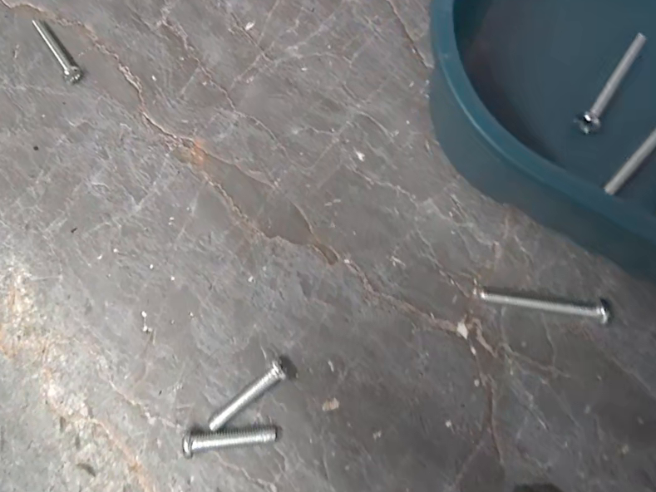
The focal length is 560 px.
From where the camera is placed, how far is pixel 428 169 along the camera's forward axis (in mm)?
224

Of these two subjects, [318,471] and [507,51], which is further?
[507,51]

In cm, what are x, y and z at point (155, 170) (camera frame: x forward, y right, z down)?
(22.0, -7.1, -2.9)

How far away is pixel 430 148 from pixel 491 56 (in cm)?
4.3

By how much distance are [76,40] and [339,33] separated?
0.372ft

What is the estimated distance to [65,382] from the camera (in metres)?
0.206

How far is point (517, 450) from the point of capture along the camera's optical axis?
20.9 cm

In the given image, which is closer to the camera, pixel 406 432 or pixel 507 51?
pixel 406 432

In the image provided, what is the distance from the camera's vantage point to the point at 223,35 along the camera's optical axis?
0.230m

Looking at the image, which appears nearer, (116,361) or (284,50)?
(116,361)

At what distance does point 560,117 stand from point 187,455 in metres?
0.184

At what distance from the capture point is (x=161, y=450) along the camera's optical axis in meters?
0.204

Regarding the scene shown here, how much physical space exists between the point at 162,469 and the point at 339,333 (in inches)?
3.16

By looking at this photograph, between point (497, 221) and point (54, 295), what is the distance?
0.175 meters

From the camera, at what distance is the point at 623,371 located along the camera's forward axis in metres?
0.215

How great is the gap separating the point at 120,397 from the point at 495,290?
0.145 m

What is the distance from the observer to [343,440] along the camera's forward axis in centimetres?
20.8

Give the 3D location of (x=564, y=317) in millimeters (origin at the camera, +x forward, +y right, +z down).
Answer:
(217, 85, 24)

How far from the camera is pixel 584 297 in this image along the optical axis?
218mm

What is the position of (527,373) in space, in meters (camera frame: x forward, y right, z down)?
(0.213, 0.070, 0.042)

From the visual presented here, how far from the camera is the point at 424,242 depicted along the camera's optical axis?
0.220 m
